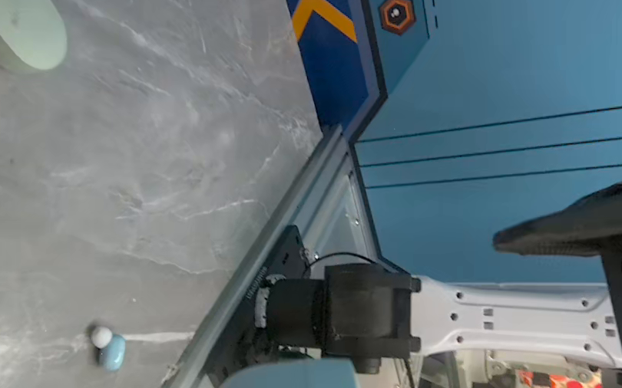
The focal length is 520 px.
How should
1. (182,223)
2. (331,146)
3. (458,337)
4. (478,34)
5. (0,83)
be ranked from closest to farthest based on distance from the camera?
(0,83) → (182,223) → (458,337) → (478,34) → (331,146)

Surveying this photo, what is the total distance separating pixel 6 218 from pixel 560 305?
42.5 cm

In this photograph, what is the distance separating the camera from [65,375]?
30.3cm

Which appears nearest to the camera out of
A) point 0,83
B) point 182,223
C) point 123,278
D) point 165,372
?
point 0,83

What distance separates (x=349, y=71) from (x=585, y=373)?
0.43 metres

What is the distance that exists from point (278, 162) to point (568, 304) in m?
0.31

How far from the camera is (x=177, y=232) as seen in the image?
40.5 centimetres

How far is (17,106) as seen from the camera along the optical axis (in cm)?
29.0

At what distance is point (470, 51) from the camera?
643 mm

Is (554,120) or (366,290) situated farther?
(554,120)

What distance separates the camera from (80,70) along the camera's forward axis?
332mm

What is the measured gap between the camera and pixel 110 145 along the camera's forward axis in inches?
13.75

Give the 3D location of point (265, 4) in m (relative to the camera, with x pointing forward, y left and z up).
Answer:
(0.565, 0.050, 0.188)

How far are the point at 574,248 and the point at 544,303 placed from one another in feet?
0.98

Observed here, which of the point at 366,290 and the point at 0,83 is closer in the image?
the point at 0,83

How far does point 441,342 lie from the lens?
0.43 metres

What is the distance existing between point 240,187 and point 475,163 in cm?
36.7

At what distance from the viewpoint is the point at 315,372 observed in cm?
8.4

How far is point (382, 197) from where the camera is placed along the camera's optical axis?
783mm

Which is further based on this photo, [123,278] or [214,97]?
[214,97]

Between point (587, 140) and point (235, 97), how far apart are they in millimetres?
445

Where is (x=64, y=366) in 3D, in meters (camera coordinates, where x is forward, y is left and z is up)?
(0.304, 0.149, -0.098)

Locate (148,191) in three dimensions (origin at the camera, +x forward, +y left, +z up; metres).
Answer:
(0.381, 0.121, 0.001)
